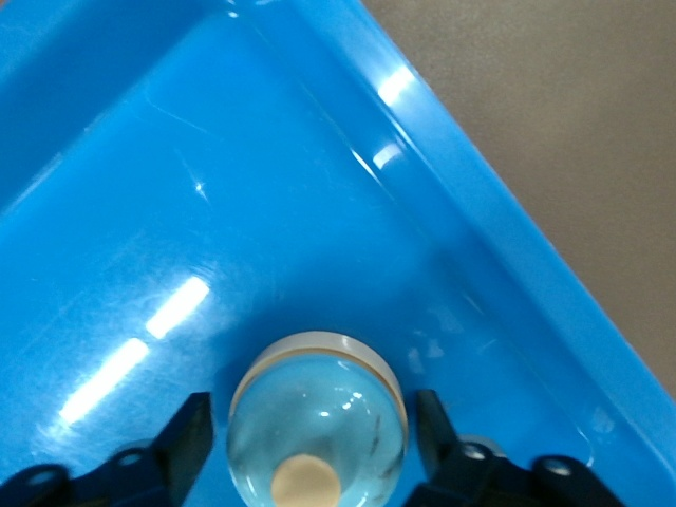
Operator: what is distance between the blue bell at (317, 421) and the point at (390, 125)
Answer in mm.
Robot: About 88 millimetres.
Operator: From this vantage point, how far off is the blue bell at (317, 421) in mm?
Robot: The blue bell at (317, 421) sits about 120 millimetres away.
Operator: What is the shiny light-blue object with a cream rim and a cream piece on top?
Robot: A call bell
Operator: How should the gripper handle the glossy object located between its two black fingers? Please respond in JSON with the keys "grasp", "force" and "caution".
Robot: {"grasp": "close both fingers on opposite sides of the object", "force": "gentle but firm", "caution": "avoid pressing the cream piece on top, and allow for the smooth surface slipping"}
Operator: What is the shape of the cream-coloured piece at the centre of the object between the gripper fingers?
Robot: Round
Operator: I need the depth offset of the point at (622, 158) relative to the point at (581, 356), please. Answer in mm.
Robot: 23 millimetres farther.
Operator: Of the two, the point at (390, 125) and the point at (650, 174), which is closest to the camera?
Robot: Should be the point at (390, 125).
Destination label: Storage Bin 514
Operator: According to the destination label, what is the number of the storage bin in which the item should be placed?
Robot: 514
